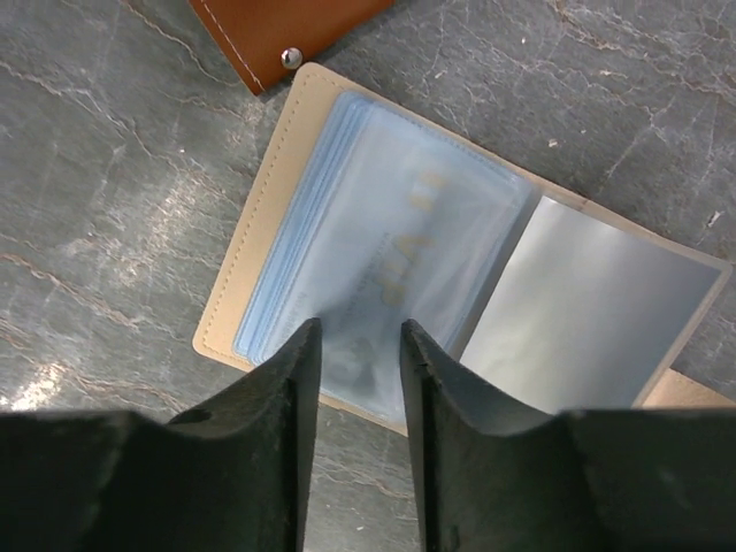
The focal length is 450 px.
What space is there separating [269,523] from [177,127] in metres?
0.12

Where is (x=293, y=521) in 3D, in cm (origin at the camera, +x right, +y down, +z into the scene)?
(-1.4, 4.6, 8.5)

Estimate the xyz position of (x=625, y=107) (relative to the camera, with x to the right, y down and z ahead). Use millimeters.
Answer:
(86, -57, 149)

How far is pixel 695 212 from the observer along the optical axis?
0.516 ft

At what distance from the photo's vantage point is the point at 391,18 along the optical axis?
0.461 ft

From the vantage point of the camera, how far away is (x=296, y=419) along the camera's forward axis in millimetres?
87

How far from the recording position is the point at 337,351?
0.16m

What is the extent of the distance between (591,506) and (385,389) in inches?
5.17

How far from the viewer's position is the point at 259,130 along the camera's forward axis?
0.15 metres

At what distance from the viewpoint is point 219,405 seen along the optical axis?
0.266 feet

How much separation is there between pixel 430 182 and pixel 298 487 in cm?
9.5

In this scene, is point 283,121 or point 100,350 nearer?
point 283,121

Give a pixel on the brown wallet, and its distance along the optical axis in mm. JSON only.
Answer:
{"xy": [289, 23], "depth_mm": 127}

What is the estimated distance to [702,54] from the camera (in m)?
0.15

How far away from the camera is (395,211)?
0.470ft

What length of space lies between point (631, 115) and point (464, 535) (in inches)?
5.71
